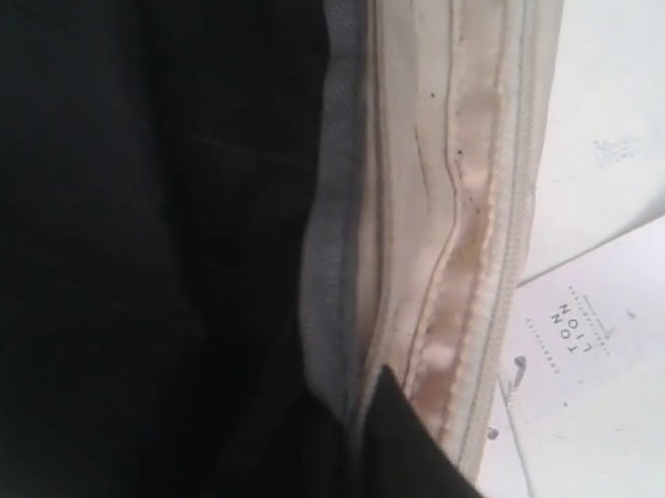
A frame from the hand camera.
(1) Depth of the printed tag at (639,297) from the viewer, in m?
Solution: 0.259 meters
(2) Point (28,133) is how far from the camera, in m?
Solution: 0.237 meters
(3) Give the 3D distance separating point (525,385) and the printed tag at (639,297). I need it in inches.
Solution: 2.3 inches
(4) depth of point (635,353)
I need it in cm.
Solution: 25.4 centimeters
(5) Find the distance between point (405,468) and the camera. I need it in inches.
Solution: 3.2 inches
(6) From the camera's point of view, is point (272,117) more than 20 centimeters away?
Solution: yes
